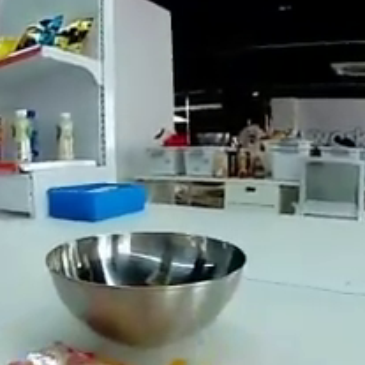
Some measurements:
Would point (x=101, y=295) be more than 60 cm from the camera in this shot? No
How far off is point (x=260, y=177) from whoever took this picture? Approx. 265.0 cm
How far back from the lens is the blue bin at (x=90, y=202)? Approx. 100.5 cm
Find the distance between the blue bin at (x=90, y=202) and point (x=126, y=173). Approx. 210.4 cm
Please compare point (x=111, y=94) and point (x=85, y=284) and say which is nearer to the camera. Point (x=85, y=284)
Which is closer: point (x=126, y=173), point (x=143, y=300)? Point (x=143, y=300)
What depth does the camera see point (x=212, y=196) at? Approx. 310.0 cm
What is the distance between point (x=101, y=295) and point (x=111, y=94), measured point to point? Approx. 115.9 cm
